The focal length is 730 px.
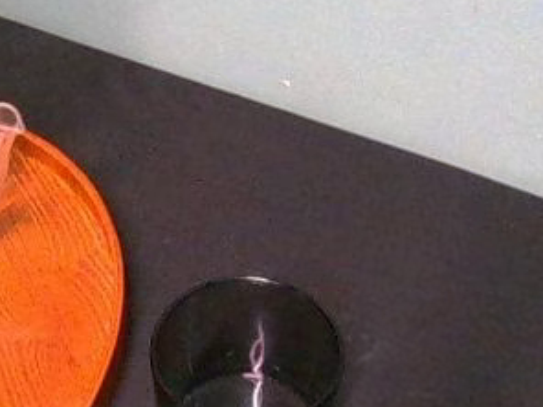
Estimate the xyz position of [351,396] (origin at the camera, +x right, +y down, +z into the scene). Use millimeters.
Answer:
(33, 81, 296)

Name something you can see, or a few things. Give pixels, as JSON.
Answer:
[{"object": "glass", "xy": [246, 393]}]

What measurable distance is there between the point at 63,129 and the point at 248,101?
11.8 cm

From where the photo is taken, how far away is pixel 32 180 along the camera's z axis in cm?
39.5

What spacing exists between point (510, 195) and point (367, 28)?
0.396 feet

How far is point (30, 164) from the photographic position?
1.334ft

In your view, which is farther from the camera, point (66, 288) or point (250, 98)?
point (250, 98)

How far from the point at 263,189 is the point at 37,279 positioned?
0.432 feet

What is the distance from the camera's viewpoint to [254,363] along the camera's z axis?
296 mm

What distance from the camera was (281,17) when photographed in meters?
0.435

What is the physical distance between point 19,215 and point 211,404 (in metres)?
0.157

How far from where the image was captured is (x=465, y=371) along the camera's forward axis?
309mm

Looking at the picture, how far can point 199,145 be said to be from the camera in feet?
1.420

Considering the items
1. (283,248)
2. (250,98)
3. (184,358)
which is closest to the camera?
(184,358)

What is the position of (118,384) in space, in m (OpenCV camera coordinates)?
(-0.065, 0.076, 0.296)

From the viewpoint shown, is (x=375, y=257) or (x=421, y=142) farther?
(x=421, y=142)

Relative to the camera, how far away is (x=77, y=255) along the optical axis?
351 millimetres

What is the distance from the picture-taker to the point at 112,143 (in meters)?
0.433
